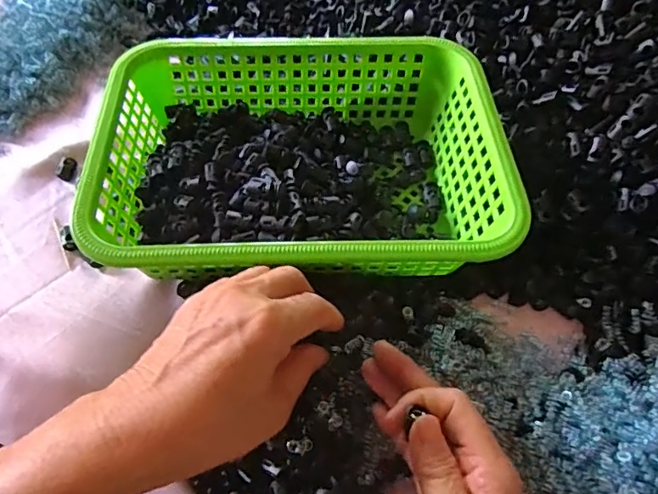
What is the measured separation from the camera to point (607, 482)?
12.43 inches

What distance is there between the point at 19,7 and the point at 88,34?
83 mm

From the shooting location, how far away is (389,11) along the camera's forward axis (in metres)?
0.48

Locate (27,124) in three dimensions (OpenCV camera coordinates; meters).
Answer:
(-0.290, -0.118, 0.472)

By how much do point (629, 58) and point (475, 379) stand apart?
26.8cm

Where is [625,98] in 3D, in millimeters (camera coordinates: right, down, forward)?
(222, -112, 395)

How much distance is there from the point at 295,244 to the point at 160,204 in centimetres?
13.1

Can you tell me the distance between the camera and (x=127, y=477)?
212mm

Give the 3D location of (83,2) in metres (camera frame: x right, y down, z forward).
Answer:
(-0.263, -0.261, 0.526)

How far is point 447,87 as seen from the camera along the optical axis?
0.45 m

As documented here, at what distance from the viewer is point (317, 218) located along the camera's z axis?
37.3 centimetres

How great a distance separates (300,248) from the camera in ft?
1.04

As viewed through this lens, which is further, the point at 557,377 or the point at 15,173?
the point at 15,173

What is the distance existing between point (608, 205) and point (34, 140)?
1.628 ft

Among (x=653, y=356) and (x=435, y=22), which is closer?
(x=653, y=356)

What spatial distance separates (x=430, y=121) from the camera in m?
0.47

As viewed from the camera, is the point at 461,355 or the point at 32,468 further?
the point at 461,355

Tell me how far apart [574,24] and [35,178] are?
1.544 ft

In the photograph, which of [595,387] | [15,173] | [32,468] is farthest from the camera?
[15,173]

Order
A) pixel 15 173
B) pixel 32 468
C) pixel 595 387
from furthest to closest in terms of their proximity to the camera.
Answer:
pixel 15 173 → pixel 595 387 → pixel 32 468

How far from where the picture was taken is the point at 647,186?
0.39 meters

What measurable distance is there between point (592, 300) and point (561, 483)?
0.14m

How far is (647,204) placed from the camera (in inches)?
15.16
